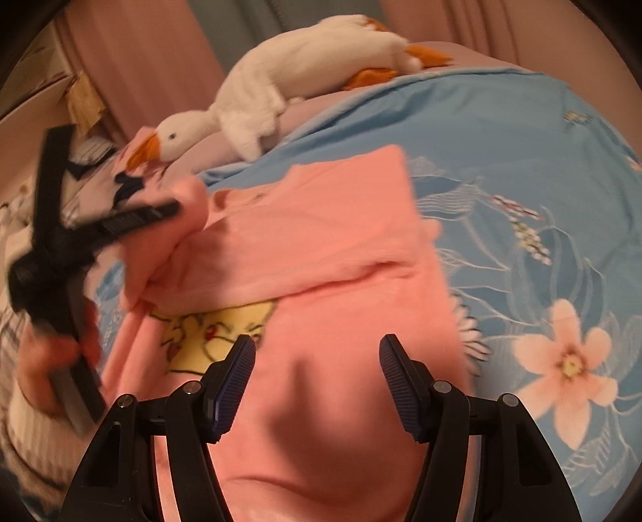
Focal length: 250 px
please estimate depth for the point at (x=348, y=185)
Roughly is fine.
26 cm
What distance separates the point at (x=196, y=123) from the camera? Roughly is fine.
51 cm
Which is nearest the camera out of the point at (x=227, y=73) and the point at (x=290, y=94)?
the point at (x=290, y=94)
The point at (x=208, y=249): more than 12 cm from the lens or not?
yes
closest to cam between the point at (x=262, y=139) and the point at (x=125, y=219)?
the point at (x=125, y=219)
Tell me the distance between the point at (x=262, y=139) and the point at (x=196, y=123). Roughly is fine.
28 cm
